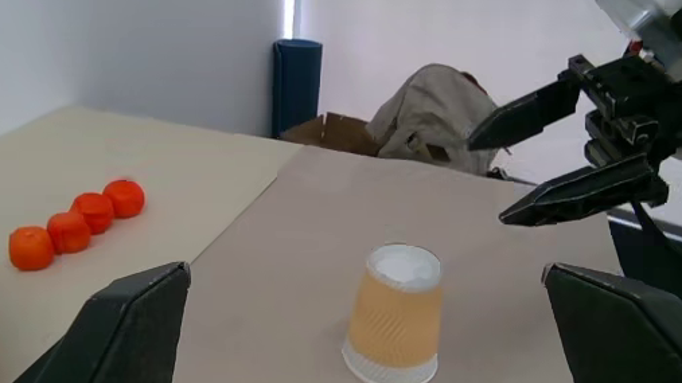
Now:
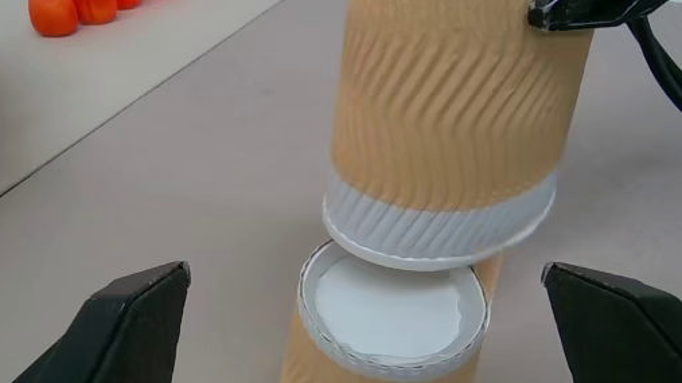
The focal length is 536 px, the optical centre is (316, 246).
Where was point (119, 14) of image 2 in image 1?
[91, 239]
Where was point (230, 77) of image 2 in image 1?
[201, 305]
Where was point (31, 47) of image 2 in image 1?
[10, 284]
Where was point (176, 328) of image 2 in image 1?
on the gripper
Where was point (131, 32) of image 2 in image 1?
[104, 260]
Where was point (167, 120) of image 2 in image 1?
hidden
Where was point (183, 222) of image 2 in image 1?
out of view
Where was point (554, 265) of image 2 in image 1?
on the gripper
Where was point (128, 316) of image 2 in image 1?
on the gripper
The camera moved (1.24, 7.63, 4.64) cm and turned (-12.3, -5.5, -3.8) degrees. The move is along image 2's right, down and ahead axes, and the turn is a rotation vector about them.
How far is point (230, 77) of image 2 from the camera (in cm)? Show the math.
Match in image 1: (201, 305)
Lens distortion: small
Corrected for the turn = (201, 305) rotated by (12.3, 5.5, 3.8) degrees = (254, 184)
Disparity in y = 184 - 77 = 107 px
Pixels from centre = 184 - 246 = -62 px
Depth = (focal length · move down - pixels from centre · move ahead) / disparity = (536 · 7.63 - (-62) · 4.64) / 107 = (4089.68 - (-287.68)) / 107 = 4377.36 / 107 = 40.9 cm
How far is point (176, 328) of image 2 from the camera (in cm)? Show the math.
Match in image 1: it moves with the camera, so can't triangulate
Depth ≈ 9.5 cm
